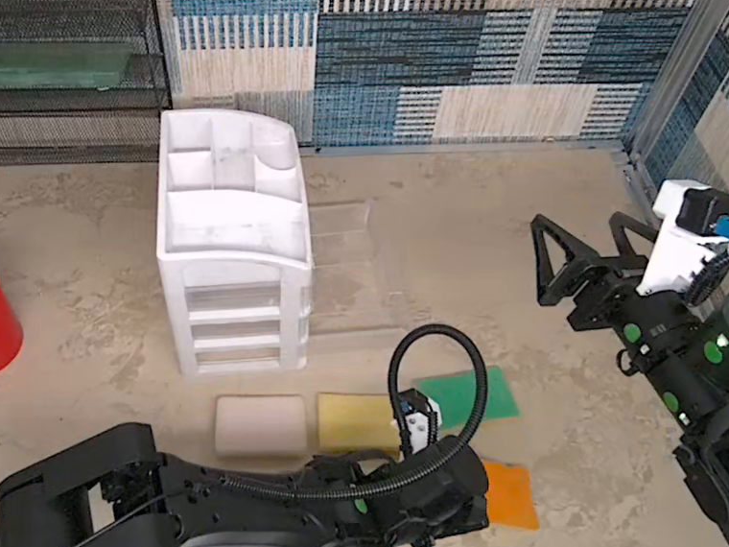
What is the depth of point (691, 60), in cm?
111.5
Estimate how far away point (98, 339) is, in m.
1.013
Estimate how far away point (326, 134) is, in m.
1.259
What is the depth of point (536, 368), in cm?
97.8
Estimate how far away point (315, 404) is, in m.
0.931
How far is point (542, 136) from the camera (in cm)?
126.8
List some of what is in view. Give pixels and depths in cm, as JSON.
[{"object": "green board on shelf", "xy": [104, 69], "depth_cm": 95.1}]
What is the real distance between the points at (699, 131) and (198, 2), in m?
0.786
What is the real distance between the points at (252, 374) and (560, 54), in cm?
69.2
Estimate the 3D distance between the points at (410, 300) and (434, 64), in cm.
38.4
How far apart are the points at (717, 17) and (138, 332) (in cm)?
94.5
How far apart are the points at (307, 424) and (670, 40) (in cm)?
80.6
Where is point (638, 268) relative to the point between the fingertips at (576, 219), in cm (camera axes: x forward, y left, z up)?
-9.3, -1.0, -3.9
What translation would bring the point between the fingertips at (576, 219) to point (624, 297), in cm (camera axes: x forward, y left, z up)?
-8.2, -0.4, -6.3
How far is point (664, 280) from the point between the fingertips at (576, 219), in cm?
10.4
